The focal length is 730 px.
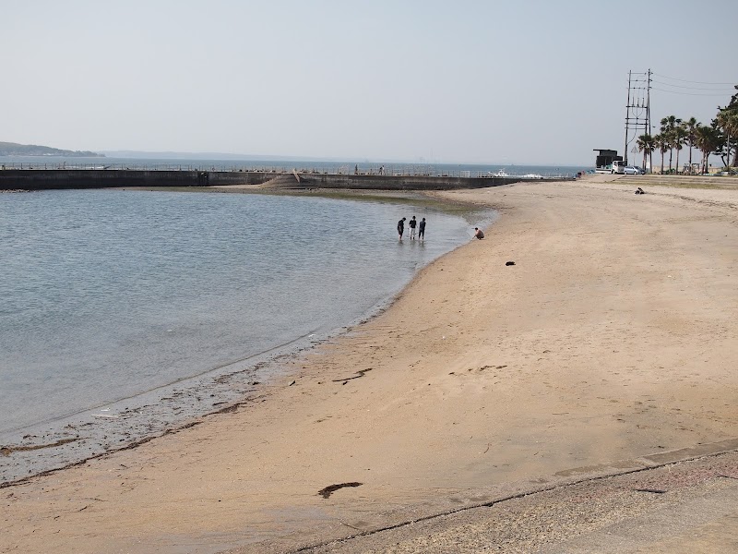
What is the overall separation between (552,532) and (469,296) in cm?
1583

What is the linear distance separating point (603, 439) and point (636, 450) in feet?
1.58

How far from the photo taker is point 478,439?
9.55 metres

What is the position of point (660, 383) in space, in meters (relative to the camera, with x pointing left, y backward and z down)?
(-4.55, -11.37, 1.66)

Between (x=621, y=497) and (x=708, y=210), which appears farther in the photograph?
(x=708, y=210)

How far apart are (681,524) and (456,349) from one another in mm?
9127

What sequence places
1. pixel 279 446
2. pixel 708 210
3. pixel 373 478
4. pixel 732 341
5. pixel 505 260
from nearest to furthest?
pixel 373 478 → pixel 279 446 → pixel 732 341 → pixel 505 260 → pixel 708 210

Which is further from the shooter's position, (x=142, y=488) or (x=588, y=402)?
(x=588, y=402)

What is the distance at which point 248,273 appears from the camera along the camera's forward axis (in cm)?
3036

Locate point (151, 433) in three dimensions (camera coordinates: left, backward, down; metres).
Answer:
(3.41, -11.47, 2.46)

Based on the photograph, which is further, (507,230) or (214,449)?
(507,230)

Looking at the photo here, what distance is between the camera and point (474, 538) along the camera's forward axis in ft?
21.1

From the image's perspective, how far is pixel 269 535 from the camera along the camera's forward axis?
23.2 ft

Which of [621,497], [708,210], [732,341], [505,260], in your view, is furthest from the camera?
[708,210]

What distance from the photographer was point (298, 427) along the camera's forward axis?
11.0m

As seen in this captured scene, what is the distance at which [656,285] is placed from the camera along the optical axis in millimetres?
19688

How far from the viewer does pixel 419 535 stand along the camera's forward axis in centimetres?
662

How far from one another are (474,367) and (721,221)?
25.4 m

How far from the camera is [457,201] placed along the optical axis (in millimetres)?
72875

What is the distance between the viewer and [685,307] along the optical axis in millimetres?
16594

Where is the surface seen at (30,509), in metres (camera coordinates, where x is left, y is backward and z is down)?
(3.88, -8.38, 2.66)

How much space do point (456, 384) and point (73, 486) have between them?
243 inches

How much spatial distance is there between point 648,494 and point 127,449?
7.22 metres
